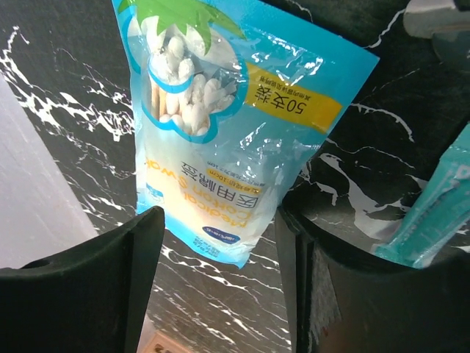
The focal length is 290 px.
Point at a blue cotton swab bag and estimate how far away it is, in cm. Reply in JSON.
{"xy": [228, 125], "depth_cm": 10.7}
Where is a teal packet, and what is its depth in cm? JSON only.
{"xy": [433, 213], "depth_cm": 9.8}
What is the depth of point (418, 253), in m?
0.11
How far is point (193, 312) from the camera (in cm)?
36.2
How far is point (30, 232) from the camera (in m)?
0.33
